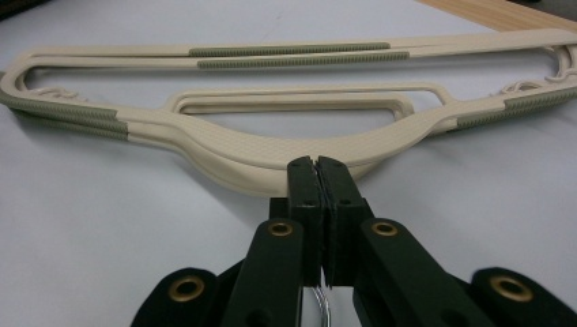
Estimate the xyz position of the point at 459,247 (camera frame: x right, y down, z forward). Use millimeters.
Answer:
(85, 42, 145)

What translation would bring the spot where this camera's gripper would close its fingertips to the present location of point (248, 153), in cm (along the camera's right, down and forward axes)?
(-2.5, -1.0, 0.5)

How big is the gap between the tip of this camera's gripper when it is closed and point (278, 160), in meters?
0.015

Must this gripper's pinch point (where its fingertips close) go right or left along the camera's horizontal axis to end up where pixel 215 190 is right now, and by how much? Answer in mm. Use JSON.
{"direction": "left", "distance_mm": 50}

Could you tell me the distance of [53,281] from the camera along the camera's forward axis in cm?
14.1

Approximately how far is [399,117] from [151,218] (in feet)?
0.522

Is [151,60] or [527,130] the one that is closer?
[527,130]

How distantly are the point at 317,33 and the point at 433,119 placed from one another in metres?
0.133

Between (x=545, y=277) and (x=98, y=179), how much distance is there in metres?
0.237

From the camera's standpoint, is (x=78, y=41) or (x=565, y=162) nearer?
(x=565, y=162)

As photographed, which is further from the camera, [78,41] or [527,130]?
[78,41]

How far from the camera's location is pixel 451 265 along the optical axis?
0.463 ft

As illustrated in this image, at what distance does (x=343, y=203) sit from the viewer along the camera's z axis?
0.240ft

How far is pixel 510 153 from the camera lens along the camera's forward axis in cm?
17.4

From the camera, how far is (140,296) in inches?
5.38

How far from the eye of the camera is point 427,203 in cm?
15.8

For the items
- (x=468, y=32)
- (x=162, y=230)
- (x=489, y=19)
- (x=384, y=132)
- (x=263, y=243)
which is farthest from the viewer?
(x=489, y=19)

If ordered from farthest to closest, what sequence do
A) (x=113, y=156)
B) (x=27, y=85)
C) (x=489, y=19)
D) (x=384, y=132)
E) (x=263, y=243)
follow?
1. (x=489, y=19)
2. (x=27, y=85)
3. (x=113, y=156)
4. (x=384, y=132)
5. (x=263, y=243)

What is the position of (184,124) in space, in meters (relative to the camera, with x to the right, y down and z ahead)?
(-0.053, -0.020, 0.151)

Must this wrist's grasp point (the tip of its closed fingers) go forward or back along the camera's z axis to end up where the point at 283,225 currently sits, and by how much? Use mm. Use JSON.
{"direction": "back", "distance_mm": 44}

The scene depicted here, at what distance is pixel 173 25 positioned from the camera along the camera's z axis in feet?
0.845

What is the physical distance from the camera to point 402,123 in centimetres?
14.6

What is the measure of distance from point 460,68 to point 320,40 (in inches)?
4.17

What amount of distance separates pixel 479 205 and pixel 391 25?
16.6 centimetres

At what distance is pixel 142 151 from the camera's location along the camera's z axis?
183 millimetres

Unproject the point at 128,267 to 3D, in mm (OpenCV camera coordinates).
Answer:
(-78, 51, 144)

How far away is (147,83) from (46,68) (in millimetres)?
87
